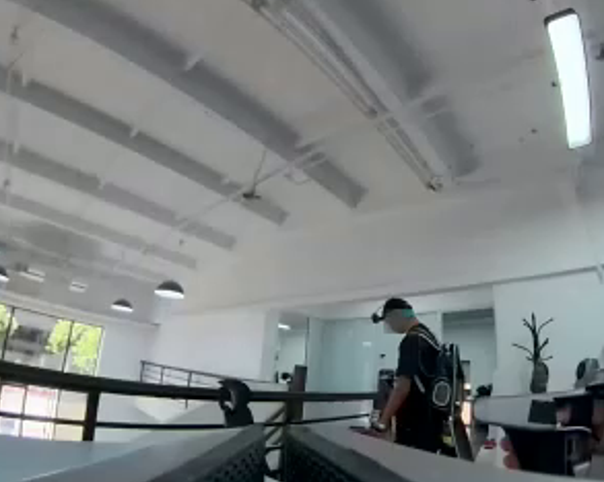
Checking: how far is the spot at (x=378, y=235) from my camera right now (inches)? About 172.0 in from the camera.
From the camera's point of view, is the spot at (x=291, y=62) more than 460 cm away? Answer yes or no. no
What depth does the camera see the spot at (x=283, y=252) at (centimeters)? Its depth is about 550.6 cm.
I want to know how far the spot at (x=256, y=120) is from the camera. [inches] Roughly 130.4 in.
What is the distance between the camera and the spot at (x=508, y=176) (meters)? About 3.404 m from the camera.
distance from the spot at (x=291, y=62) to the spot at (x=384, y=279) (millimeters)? They're about 2778 mm apart.
